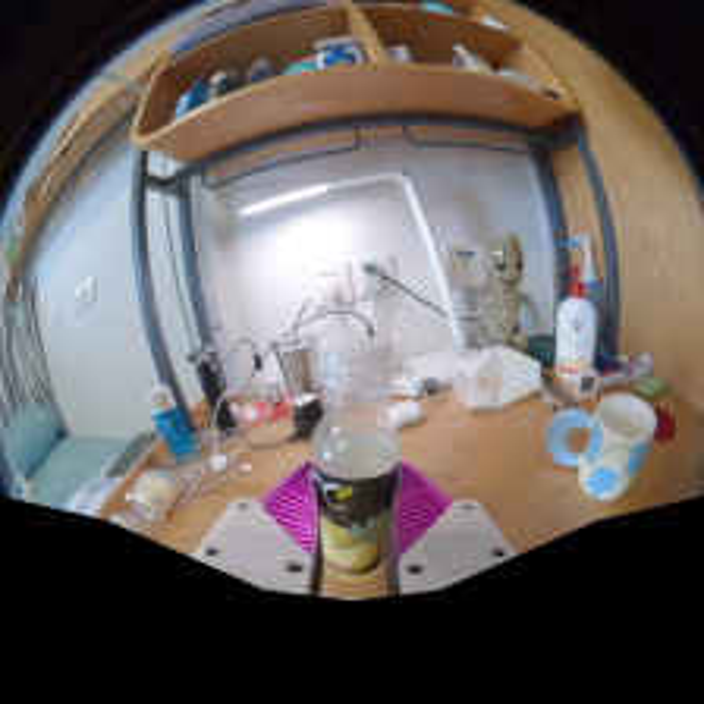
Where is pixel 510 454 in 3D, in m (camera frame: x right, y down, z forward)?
(0.185, 0.122, 0.269)

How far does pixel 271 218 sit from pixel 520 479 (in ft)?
2.015

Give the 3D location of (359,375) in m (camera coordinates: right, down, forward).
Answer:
(0.002, 0.009, 0.099)

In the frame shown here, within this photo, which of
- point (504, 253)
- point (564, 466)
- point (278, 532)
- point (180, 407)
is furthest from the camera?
point (180, 407)

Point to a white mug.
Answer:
[617, 441]

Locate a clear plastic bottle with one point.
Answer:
(356, 473)

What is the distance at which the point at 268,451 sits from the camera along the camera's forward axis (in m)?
0.379

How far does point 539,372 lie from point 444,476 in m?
0.226

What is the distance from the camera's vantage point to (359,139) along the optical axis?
359 millimetres

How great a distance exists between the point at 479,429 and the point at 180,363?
2.154ft

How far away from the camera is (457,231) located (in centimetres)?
52.2

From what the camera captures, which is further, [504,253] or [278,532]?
[504,253]

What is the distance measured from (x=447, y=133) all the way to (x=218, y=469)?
2.477 feet

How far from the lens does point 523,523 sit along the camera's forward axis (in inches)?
6.83

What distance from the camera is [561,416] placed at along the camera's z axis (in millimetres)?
215

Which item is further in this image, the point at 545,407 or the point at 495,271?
the point at 495,271

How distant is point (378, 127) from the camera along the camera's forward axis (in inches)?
14.21

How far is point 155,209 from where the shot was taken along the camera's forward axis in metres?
0.493

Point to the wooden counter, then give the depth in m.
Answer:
[473,457], 0.287 m

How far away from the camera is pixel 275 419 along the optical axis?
0.472 meters
